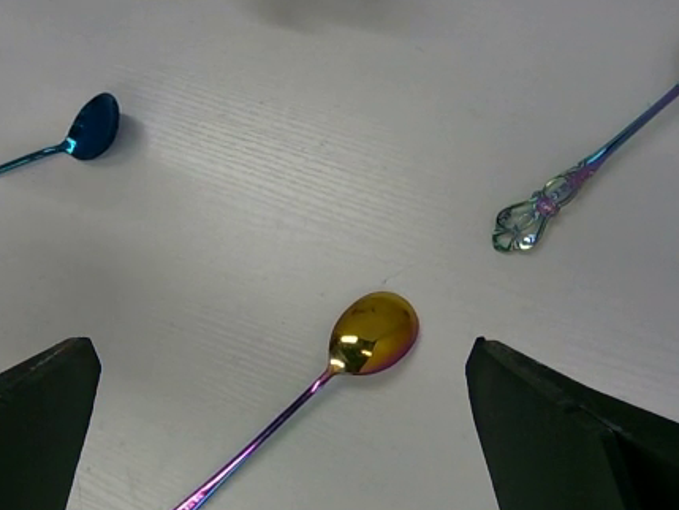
TCP-closest the gold-bowled spoon @ 372,333 or the ornate purple spoon @ 640,125: the gold-bowled spoon
